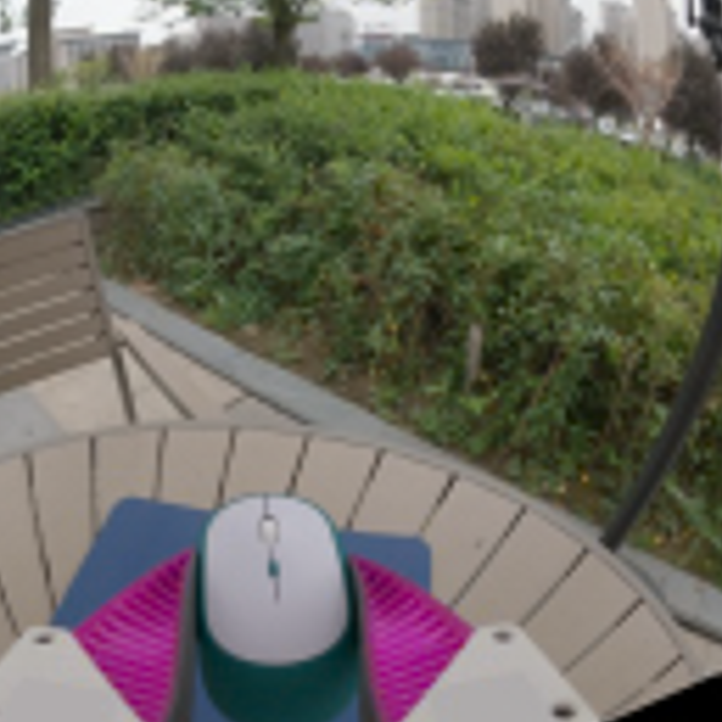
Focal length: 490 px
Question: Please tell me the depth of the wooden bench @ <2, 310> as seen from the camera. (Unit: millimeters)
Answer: 688

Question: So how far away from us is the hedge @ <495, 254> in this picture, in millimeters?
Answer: 1445

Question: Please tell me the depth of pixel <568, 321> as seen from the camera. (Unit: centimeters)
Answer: 127.7

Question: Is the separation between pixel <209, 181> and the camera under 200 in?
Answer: Yes.

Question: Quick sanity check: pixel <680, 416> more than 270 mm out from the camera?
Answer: Yes.

